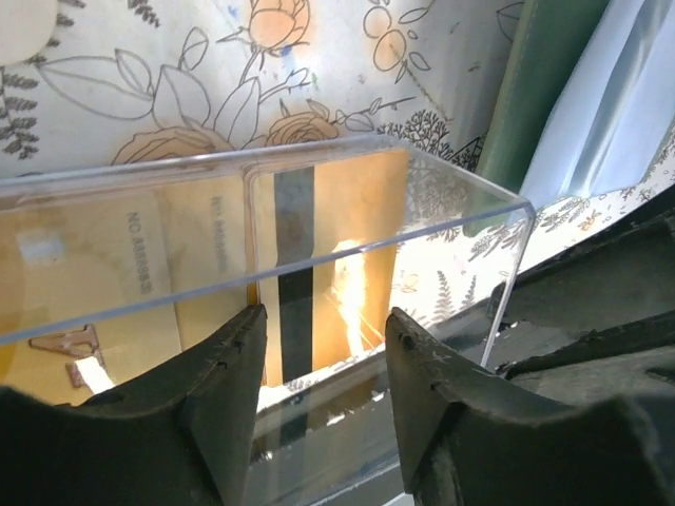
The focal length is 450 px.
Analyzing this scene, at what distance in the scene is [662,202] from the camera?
5.05 inches

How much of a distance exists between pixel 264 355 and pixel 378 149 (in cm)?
7.9

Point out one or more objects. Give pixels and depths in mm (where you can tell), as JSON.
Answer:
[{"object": "sage-green card holder", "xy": [542, 95], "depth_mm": 163}, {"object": "clear plastic box", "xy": [196, 180]}]

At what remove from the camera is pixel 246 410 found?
11.6 centimetres

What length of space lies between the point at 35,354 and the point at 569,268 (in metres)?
0.155

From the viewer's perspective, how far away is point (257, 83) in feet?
0.422

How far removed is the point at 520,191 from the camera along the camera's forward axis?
0.179 metres

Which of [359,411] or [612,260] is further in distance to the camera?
[359,411]

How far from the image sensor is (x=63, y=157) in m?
0.113

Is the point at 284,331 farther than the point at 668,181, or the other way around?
the point at 668,181

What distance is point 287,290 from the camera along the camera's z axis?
0.145 meters

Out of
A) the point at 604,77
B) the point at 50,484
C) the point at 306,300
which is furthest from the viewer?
the point at 604,77

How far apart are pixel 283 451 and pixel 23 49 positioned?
198mm

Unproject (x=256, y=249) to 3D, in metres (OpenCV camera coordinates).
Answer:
(-0.023, -0.001, 0.129)

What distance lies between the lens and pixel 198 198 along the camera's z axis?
123 millimetres

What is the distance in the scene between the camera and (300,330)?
0.524 ft

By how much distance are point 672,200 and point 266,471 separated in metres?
0.206

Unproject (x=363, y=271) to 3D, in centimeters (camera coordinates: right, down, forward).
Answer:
(0.9, 0.6, 15.7)
